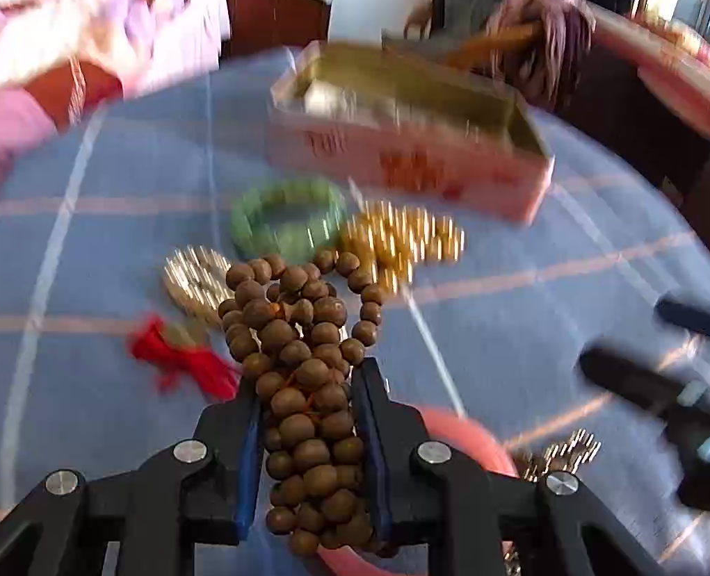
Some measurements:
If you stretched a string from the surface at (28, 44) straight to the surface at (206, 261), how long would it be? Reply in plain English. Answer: Approximately 77 centimeters.
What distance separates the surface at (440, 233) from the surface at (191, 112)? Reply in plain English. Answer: Looks like 22 centimeters.
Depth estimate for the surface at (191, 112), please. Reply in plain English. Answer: The surface at (191, 112) sits about 31 centimeters away.
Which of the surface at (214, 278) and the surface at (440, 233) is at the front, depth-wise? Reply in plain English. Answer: The nearer one is the surface at (214, 278).
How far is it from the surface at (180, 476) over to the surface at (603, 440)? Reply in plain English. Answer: roughly 19 centimeters
